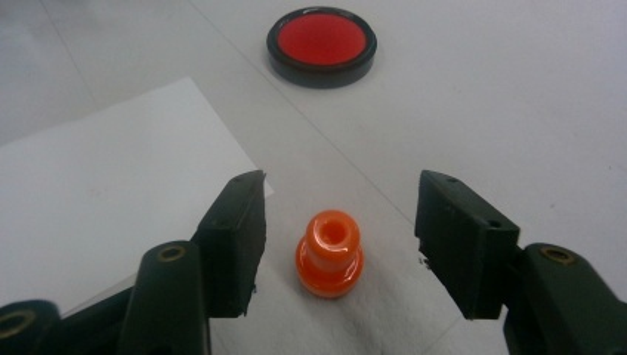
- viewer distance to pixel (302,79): 19.3 cm
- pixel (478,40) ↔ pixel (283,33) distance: 13.5 cm
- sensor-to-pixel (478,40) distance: 22.2 cm
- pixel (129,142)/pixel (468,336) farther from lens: Pixel (129,142)
